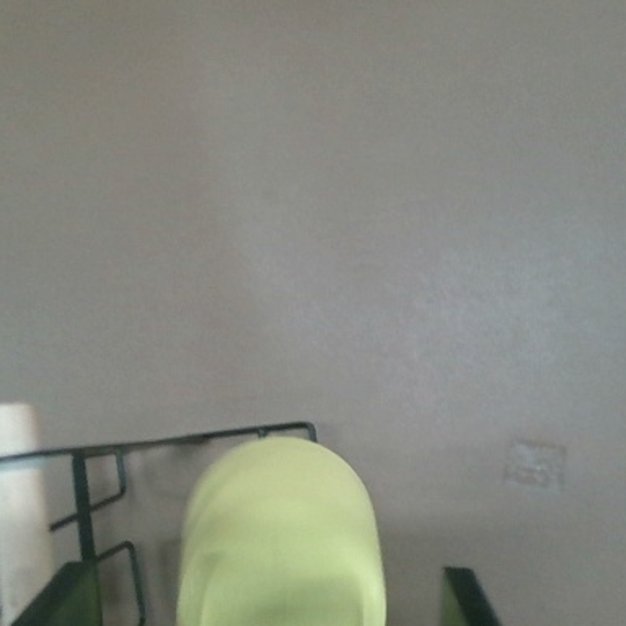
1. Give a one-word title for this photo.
Rack
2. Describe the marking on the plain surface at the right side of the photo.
It is a faint, pale, roughly square patch.
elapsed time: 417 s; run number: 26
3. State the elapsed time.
The elapsed time is 417 s.
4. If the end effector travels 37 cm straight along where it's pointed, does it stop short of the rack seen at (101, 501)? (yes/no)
No
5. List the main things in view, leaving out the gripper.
yellow-green rounded object, dark wire rack, white object, grey surface
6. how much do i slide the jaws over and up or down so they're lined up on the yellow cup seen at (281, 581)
Right: 0.2 cm / up: 0.0 cm
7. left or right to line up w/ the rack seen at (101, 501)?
Left
